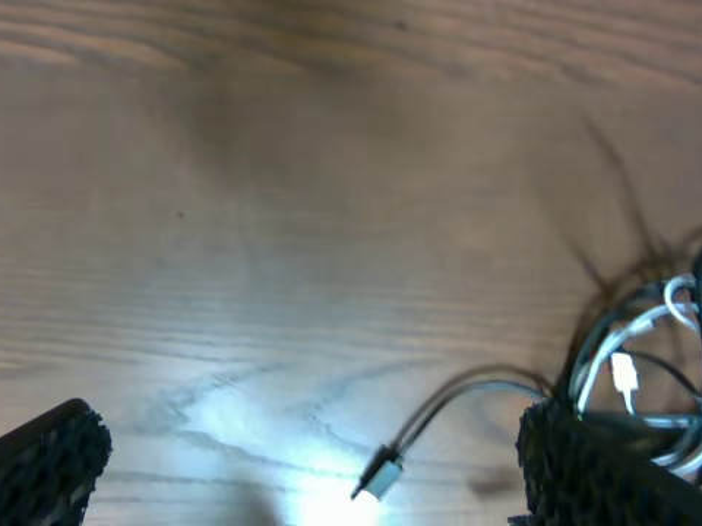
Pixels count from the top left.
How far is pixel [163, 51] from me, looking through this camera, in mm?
That's 272 millimeters.
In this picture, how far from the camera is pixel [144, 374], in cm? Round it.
Its depth is about 28 centimeters.
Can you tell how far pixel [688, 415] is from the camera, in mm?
About 355 millimeters from the camera.
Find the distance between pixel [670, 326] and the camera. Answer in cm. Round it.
35 centimeters from the camera.
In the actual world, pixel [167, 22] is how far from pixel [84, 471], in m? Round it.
It comes to 0.26 meters.
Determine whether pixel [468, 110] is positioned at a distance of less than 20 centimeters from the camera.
no
